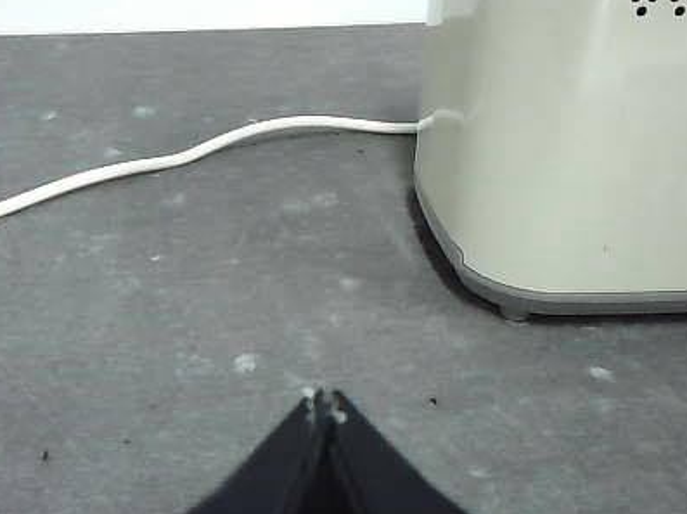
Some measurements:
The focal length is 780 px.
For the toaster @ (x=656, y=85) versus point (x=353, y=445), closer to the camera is point (x=353, y=445).
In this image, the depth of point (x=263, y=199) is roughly 451 millimetres.
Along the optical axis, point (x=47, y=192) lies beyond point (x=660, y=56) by 163 millimetres.
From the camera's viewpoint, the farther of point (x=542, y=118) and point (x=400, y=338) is point (x=400, y=338).
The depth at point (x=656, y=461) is 287 millimetres.
